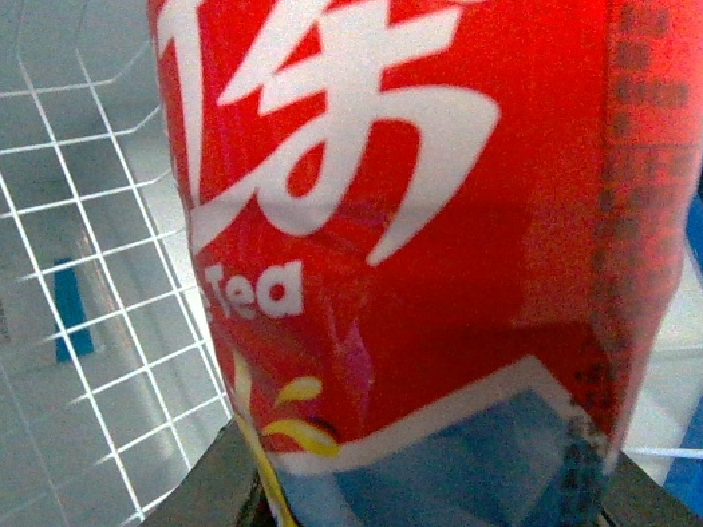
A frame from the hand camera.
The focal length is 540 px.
How far away does the point at (237, 518) sit from the point where this was shot?

6.5 centimeters

Please report the distance between the lens and the point at (265, 479).

7.2 centimeters

Can you measure the point at (437, 111) to the point at (265, 479)?

5.2 centimeters

